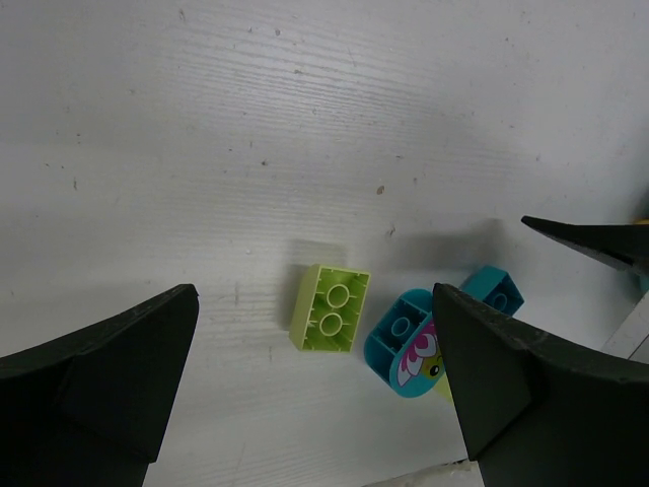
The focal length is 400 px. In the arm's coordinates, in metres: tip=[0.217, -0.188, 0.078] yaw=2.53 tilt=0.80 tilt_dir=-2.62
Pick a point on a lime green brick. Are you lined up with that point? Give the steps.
Lime green brick: pixel (330, 307)
Spot straight below the gripper: (264, 258)
Gap right in the image ~ 0.031 m
Gap up in the image ~ -0.027 m
Image right, in the arm's axes = (cos(yaw), sin(yaw)) = (cos(2.53), sin(2.53)) = (-0.819, 0.574)
Image up, in the arm's axes = (-sin(yaw), cos(yaw)) = (-0.574, -0.819)
Move = gap right * image right + gap up * image up = 0.031 * (-0.819, 0.574) + (-0.027) * (-0.574, -0.819) = (-0.010, 0.040) m
Target = tip + move = (0.217, -0.188) + (-0.010, 0.040) = (0.207, -0.148) m
Distance to move = sqrt((-0.010)**2 + 0.040**2) = 0.041 m
Lined up (within 0.02 m)? 0.041 >= 0.02, so no
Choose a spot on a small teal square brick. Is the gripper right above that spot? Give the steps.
Small teal square brick: pixel (494, 291)
Spot straight below the gripper: (264, 258)
Gap right in the image ~ 0.150 m
Gap up in the image ~ -0.033 m
Image right, in the arm's axes = (cos(yaw), sin(yaw)) = (cos(2.53), sin(2.53)) = (-0.819, 0.574)
Image up, in the arm's axes = (-sin(yaw), cos(yaw)) = (-0.574, -0.819)
Move = gap right * image right + gap up * image up = 0.150 * (-0.819, 0.574) + (-0.033) * (-0.574, -0.819) = (-0.104, 0.113) m
Target = tip + move = (0.217, -0.188) + (-0.104, 0.113) = (0.113, -0.075) m
Distance to move = sqrt((-0.104)**2 + 0.113**2) = 0.154 m
Lined up (within 0.02 m)? 0.154 >= 0.02, so no
